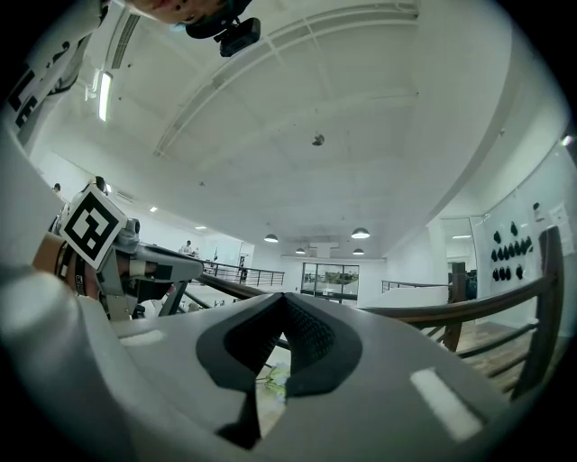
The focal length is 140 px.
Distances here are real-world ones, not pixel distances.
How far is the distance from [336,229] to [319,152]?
12.504 feet

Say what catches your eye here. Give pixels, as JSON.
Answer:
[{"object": "flowers", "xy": [276, 382]}]

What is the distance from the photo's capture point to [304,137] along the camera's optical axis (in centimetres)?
236.3

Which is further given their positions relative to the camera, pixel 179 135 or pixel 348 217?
pixel 348 217

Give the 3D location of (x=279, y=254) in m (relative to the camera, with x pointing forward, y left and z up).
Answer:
(7.331, 0.313, -1.484)

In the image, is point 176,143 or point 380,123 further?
point 176,143

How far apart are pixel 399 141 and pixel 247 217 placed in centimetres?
531.5

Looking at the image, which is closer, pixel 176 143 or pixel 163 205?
pixel 176 143

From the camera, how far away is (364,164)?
269.2cm

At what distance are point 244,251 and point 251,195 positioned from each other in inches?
117.19

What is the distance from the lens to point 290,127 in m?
2.19

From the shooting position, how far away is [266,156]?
2.91m

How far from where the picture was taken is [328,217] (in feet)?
16.27

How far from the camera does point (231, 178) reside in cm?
367.6

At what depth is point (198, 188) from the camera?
12.373 feet

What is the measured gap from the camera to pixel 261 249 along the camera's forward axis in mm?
6650

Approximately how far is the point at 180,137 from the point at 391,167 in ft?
16.14

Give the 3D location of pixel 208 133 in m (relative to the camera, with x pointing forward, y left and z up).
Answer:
(2.323, 1.628, 1.986)
